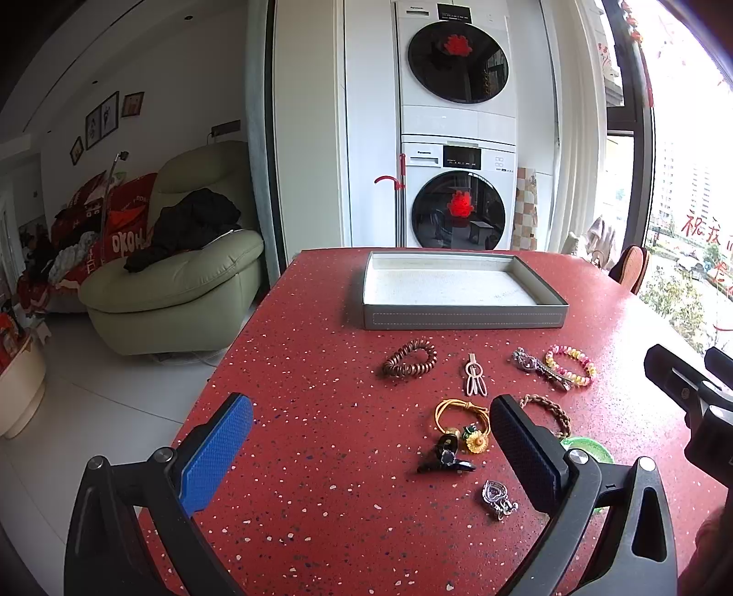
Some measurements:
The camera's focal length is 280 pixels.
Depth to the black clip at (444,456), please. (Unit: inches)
~7.2 inches
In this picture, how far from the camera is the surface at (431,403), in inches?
~9.9 inches
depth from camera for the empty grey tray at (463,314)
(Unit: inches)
~13.4 inches
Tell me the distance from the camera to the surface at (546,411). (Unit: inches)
~8.9 inches
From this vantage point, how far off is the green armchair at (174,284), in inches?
~34.4 inches
